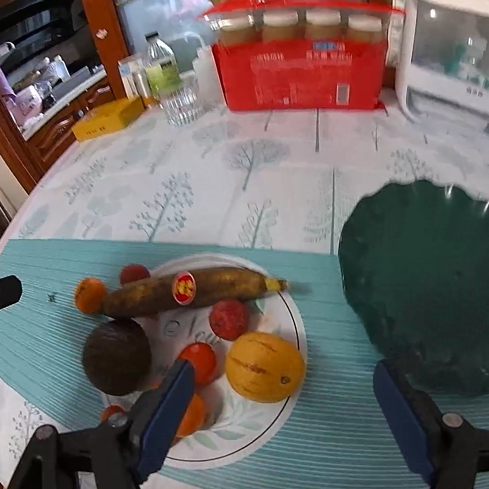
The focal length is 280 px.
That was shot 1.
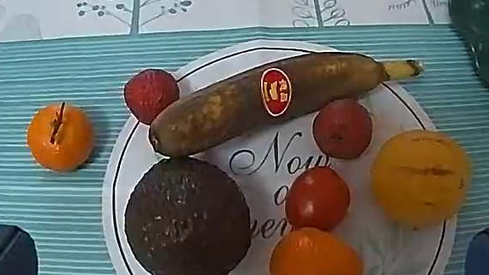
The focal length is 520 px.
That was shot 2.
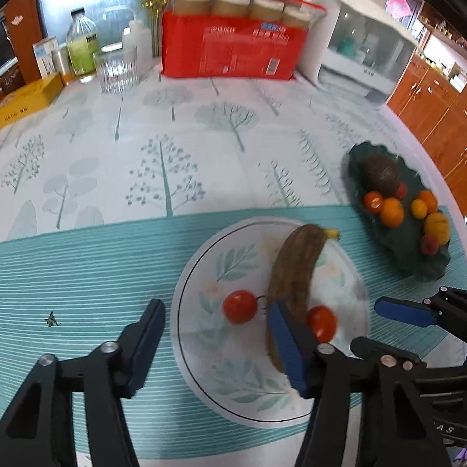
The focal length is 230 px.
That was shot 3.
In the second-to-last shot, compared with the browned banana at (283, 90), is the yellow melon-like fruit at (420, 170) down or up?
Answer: down
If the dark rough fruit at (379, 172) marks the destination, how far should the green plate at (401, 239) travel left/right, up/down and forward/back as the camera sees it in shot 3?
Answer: 4.9 centimeters left, 8.4 centimeters up, 1.4 centimeters back
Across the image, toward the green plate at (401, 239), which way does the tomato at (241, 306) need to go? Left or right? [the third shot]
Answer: right
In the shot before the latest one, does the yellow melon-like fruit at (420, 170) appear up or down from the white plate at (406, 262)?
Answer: up
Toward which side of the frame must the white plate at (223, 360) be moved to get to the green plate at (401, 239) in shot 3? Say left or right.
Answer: right
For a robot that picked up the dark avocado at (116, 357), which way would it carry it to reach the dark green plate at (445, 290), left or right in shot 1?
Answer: right
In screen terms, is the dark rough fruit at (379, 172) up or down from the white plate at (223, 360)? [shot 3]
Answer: up
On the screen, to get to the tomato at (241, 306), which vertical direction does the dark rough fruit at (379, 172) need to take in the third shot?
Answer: down
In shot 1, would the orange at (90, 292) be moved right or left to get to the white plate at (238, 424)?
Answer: right
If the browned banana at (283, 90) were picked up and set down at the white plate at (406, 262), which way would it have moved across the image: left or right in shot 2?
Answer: right
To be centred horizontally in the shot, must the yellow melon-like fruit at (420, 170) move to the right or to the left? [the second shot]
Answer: left
